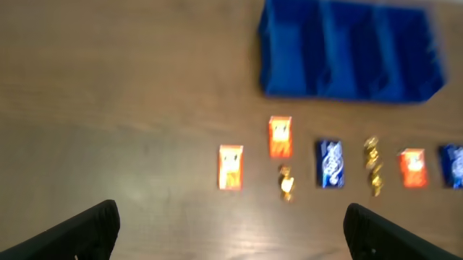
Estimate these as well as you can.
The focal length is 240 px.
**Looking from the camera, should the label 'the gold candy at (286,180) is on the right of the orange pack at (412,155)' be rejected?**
Yes.

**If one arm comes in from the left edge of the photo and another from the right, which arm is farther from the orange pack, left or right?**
Left.

